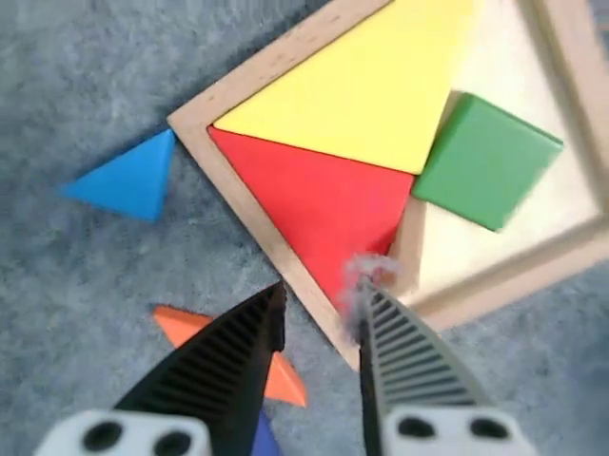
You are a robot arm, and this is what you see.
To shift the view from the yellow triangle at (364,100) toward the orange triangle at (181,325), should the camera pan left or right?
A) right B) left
B)
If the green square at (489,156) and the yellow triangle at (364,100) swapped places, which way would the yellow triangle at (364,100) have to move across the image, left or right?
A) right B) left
A)
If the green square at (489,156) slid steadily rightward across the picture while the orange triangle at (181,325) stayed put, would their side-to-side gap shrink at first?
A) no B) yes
A)
